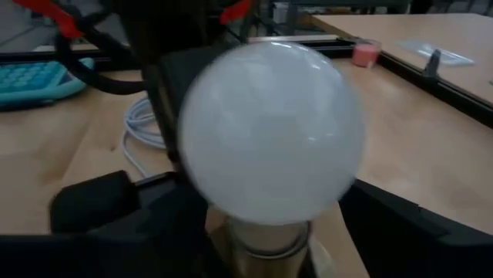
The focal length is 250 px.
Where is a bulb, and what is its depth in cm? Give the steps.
Position in the image: (271, 133)
Edge pixels: (213, 62), (328, 205)
Size in pixels = √((328 - 213)² + (205 - 62)²) = 184 px
Real size ≈ 5.5 cm
Depth = focal length × real size / size in pixels = 250 × 5.5 / 184 = 7.5 cm
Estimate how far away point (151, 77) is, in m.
0.171
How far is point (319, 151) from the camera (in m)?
0.070
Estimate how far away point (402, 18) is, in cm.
90.9
